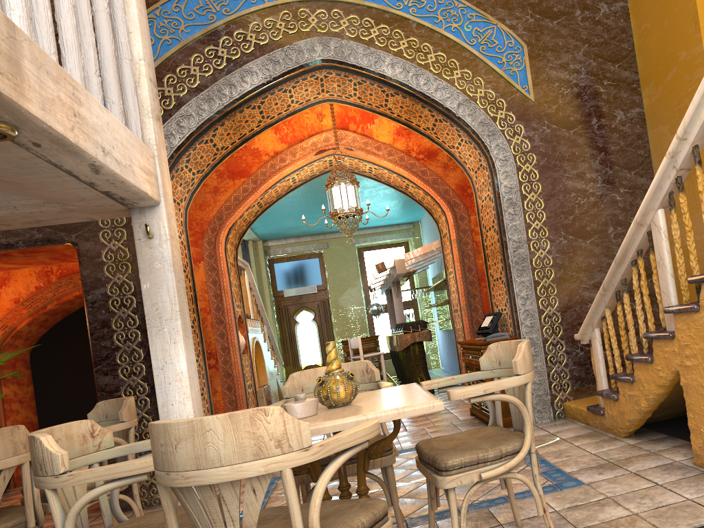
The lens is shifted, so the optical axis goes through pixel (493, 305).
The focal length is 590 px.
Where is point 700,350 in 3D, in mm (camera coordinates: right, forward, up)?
(1425, 4017, -304)

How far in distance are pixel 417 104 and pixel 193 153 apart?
253 centimetres

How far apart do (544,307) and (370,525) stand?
15.9 feet

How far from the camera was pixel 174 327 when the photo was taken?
404cm

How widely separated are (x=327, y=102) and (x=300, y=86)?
0.79 meters

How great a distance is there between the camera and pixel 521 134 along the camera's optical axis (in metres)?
6.94

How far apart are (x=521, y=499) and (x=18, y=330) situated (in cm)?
827

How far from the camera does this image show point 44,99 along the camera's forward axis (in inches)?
100

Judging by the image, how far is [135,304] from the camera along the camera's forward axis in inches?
232

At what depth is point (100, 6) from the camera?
11.8 ft

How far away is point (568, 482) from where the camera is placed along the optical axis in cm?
438

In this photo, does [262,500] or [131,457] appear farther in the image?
[131,457]

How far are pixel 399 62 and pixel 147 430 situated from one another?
4653 millimetres

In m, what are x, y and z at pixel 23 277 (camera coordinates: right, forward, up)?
(-6.78, 8.44, 0.41)

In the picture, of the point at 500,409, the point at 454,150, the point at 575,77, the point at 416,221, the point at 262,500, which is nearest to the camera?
the point at 262,500

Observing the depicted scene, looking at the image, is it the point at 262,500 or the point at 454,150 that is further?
the point at 454,150

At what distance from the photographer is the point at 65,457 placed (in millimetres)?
2263

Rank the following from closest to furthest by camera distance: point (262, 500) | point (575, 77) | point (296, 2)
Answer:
point (262, 500) → point (296, 2) → point (575, 77)

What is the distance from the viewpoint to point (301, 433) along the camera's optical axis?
1938 mm

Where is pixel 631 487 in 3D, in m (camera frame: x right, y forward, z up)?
(0.98, 4.06, -1.25)

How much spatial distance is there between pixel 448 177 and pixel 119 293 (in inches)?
215

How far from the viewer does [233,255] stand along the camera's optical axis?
9826mm

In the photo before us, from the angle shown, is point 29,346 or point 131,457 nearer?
point 131,457
